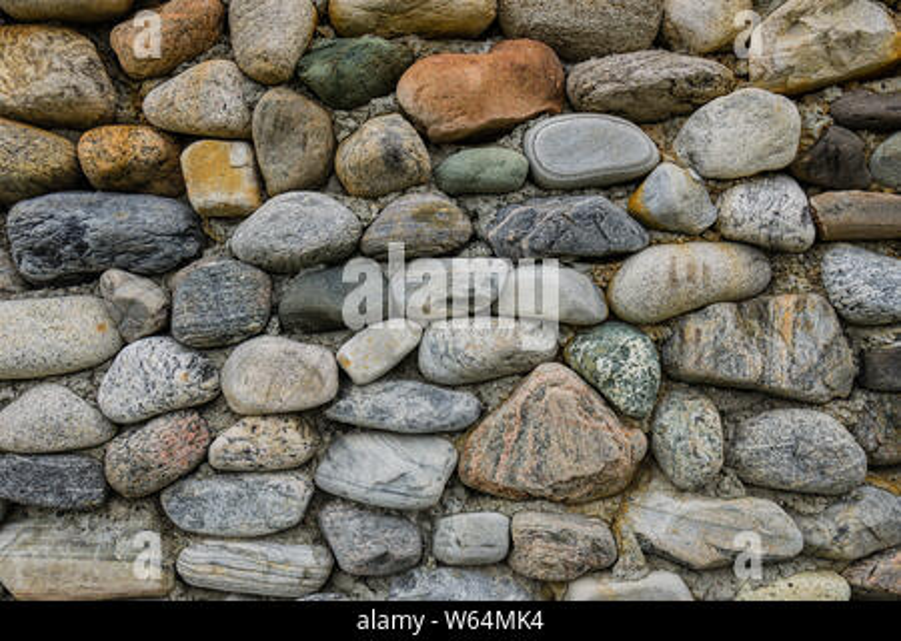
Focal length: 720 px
how long is the greenish stone @ (353, 69)
Answer:
About 16.7 cm, I think.
From where this photo was taken, how far away is the brown stone @ (551, 443)?
Answer:
I'd estimate 105.6 cm.
Does the brown stone @ (551, 443) measure less than 50 cm from side to side? Answer yes or no.
Answer:
yes
Which of the dark gray stone @ (565, 229) and the flat elongated stone @ (101, 235) is the physically bigger object?
Answer:
Probably the flat elongated stone.
Whats the length of the orange stone @ (481, 91)
Answer:
Roughly 24.6 cm.
Estimate the true distance between the orange stone @ (481, 91) and the flat elongated stone @ (101, 235).
Answer:
It's about 61.0 cm.
